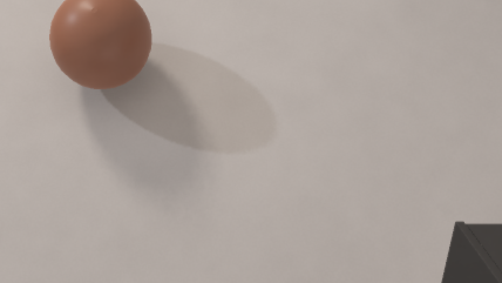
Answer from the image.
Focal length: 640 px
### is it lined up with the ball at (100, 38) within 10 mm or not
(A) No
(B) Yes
(A) No

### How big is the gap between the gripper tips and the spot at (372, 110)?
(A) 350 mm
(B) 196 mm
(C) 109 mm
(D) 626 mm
(B) 196 mm

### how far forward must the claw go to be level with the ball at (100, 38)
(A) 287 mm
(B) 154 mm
(B) 154 mm

